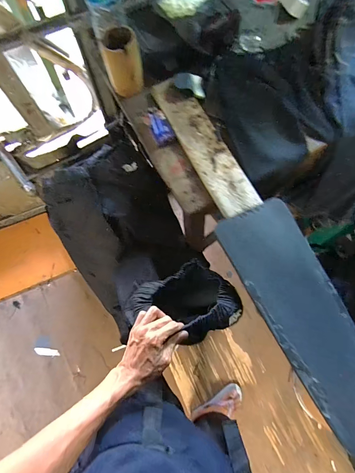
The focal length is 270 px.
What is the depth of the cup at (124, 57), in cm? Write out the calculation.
Opposite edges: (112, 27), (132, 96)
True span ~ 18.7 cm
Span in the image = sqrt((132 - 112)**2 + (96 - 27)**2) = 72 px
Distance = focal length * true span / span in the image = 270 * 18.7 / 72 = 70.1 cm
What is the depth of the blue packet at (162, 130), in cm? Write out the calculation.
Opposite edges: (153, 111), (167, 145)
True span ~ 9.5 cm
Span in the image = sqrt((167 - 153)**2 + (145 - 111)**2) = 37 px
Distance = focal length * true span / span in the image = 270 * 9.5 / 37 = 69.3 cm
